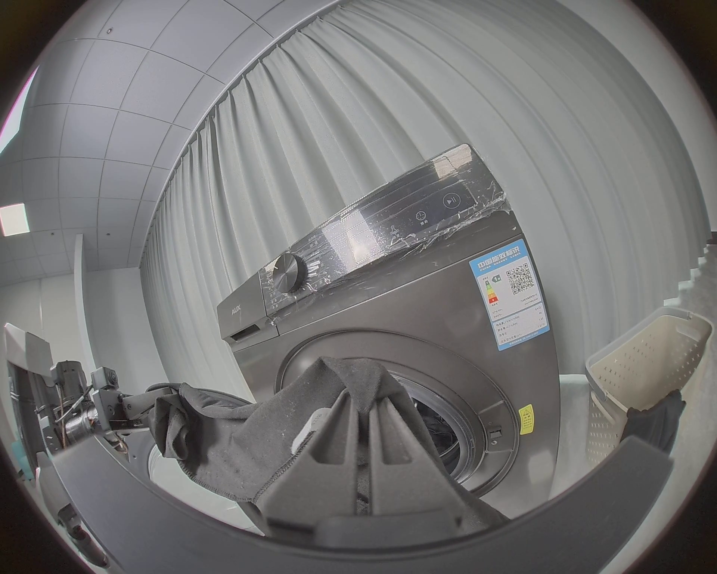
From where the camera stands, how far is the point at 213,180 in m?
1.155

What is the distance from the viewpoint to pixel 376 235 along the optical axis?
0.739 ft

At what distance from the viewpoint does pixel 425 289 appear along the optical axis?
216 millimetres

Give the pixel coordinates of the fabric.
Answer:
[363,407]

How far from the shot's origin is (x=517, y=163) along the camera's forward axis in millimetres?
534

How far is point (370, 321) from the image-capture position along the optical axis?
24.9 cm

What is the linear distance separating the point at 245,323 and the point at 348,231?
0.275 m

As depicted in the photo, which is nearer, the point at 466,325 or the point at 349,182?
the point at 466,325

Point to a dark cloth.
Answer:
[657,422]

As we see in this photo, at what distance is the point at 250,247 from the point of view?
1.038m

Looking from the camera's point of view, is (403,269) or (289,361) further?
(289,361)

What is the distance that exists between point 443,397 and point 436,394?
0.037ft

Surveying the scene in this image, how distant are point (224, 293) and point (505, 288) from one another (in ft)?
4.754

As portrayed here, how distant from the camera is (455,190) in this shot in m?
0.184

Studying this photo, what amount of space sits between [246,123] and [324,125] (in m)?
0.757

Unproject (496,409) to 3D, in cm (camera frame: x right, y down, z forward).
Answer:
(18.4, 16.6, 19.9)

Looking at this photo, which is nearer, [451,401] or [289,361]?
[451,401]

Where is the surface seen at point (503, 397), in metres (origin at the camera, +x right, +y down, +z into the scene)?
(0.185, 0.144, 0.193)

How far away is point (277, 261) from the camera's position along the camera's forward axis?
0.954 feet
